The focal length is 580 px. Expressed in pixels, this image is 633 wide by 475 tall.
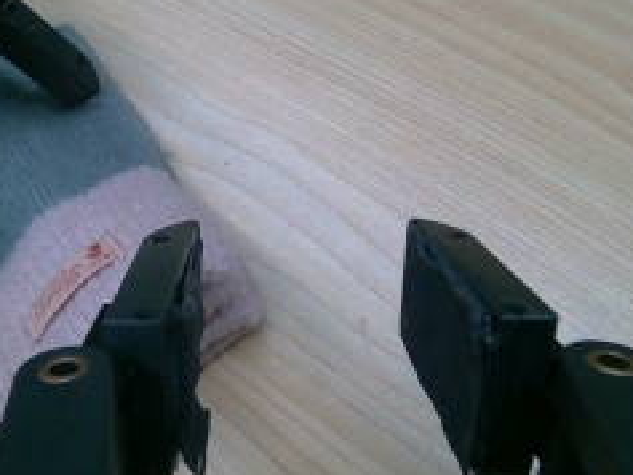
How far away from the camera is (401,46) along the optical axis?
9.21 inches

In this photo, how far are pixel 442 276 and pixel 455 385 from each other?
0.016m

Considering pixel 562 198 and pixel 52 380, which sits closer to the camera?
pixel 52 380

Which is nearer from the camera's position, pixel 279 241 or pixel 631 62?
pixel 279 241

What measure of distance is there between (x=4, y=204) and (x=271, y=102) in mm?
103

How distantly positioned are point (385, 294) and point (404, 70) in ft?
0.307

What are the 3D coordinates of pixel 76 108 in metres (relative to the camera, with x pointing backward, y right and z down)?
(-0.199, -0.086, -0.047)

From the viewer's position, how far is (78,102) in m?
0.198

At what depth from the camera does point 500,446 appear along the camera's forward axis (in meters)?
0.078

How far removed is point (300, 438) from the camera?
0.166 metres

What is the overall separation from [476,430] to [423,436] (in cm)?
9.5

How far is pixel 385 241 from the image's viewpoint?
0.640ft

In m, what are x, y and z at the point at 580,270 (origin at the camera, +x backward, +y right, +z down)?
(-0.192, 0.082, 0.010)

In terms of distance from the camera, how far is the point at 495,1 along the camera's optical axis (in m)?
0.245

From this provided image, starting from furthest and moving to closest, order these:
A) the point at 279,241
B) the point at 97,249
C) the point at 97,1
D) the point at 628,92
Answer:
the point at 97,1
the point at 628,92
the point at 279,241
the point at 97,249

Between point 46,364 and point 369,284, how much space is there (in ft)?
0.432

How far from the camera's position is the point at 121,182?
6.81 inches

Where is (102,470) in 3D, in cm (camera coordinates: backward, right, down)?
(-5.1, -1.9, 2.1)

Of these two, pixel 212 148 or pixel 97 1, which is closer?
pixel 212 148

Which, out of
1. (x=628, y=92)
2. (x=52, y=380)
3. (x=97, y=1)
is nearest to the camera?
(x=52, y=380)

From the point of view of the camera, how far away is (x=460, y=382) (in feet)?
0.268

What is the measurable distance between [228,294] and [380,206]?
6.3 centimetres

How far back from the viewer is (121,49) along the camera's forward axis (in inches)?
9.24
